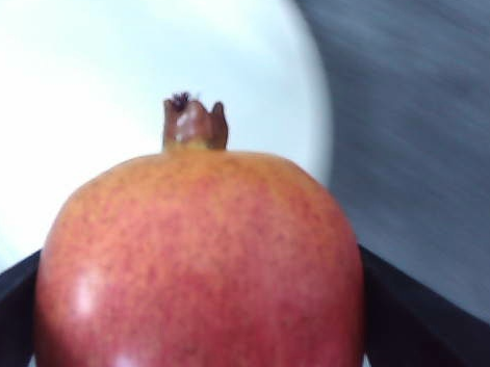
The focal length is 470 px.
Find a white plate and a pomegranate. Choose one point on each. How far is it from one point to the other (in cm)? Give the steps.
White plate: at (49, 36), depth ≈ 23.0 cm
Pomegranate: at (200, 278), depth ≈ 8.0 cm
Offset in the image plane ≈ 10.6 cm
Depth offset = 23.0 − 8.0 = 15.0 cm
Total distance = √(offset in the image plane² + depth offset²) = √(10.6² + 15.0²) = 18.4 cm
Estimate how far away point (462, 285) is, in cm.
19.2
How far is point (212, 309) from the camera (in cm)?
7.9
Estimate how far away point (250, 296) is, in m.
0.081
